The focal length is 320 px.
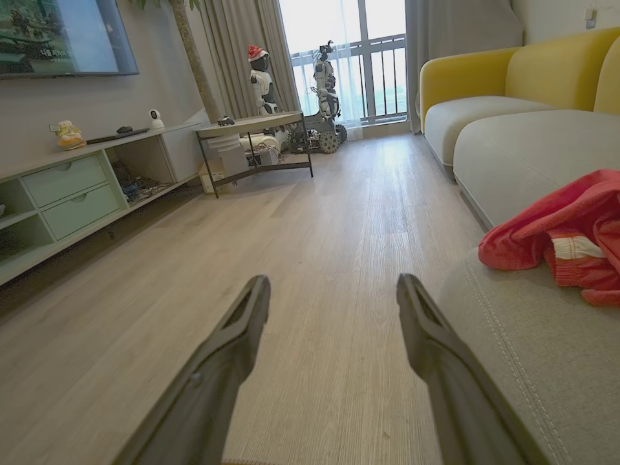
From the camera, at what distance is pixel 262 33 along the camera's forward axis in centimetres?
337.9

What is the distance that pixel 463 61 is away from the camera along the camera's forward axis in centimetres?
239.9

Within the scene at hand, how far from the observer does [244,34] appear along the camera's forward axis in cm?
336.8

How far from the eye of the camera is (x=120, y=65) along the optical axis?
2293mm

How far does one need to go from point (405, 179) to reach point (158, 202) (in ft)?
6.19

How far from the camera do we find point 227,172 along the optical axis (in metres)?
2.39

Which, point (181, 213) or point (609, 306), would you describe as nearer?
point (609, 306)

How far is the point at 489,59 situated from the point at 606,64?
50.15 inches

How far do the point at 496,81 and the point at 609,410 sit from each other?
9.150 ft

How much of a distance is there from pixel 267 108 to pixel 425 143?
162.5cm

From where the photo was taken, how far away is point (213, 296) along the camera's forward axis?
115.7 centimetres

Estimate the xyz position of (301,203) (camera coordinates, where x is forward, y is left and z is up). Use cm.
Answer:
(192.9, 5.0, 17.5)

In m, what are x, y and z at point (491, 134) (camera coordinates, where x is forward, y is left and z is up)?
(1.139, -0.671, 0.363)

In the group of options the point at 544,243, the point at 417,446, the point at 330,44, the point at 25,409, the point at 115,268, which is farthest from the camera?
the point at 330,44

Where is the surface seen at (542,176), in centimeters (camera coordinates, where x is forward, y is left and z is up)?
(70.4, -54.1, 12.9)

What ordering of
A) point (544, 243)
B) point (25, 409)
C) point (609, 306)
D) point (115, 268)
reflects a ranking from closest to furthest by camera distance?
point (609, 306) < point (544, 243) < point (25, 409) < point (115, 268)

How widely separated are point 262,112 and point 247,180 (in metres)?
1.01

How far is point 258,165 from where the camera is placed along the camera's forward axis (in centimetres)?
261.4

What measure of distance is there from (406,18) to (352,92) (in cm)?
88.5

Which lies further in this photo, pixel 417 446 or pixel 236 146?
pixel 236 146

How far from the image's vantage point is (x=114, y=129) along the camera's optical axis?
222.1cm

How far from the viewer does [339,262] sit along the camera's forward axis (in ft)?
3.94

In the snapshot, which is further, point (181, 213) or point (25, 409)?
point (181, 213)
